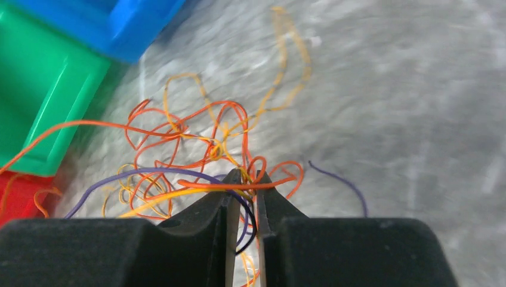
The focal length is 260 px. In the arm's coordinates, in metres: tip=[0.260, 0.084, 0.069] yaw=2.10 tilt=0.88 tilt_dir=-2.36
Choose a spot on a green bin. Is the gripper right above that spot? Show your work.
Green bin: at (58, 91)
Where the gripper would land: (273, 163)
Gap right in the image ≈ -0.166 m
Gap up in the image ≈ 0.059 m
Image right, in the arm's axes = (cos(yaw), sin(yaw)) = (cos(2.10), sin(2.10)) = (-0.505, 0.863)
Image up, in the arm's axes = (-sin(yaw), cos(yaw)) = (-0.863, -0.505)
Move = gap right · image right + gap up · image up = -0.166 · (-0.505, 0.863) + 0.059 · (-0.863, -0.505) = (0.033, -0.173) m
New position = tip + move = (0.260, 0.084) + (0.033, -0.173) = (0.293, -0.089) m
Length of the move = √(0.033² + (-0.173)²) = 0.176 m
Lined up (within 0.02 m)? 0.176 ≥ 0.02, so no
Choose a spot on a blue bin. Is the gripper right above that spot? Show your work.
Blue bin: at (116, 25)
Where the gripper would land: (273, 163)
Gap right in the image ≈ -0.095 m
Gap up in the image ≈ 0.099 m
Image right, in the arm's axes = (cos(yaw), sin(yaw)) = (cos(2.10), sin(2.10)) = (-0.505, 0.863)
Image up, in the arm's axes = (-sin(yaw), cos(yaw)) = (-0.863, -0.505)
Move = gap right · image right + gap up · image up = -0.095 · (-0.505, 0.863) + 0.099 · (-0.863, -0.505) = (-0.037, -0.132) m
New position = tip + move = (0.260, 0.084) + (-0.037, -0.132) = (0.223, -0.048) m
Length of the move = √((-0.037)² + (-0.132)²) = 0.137 m
Lined up (within 0.02 m)? 0.137 ≥ 0.02, so no
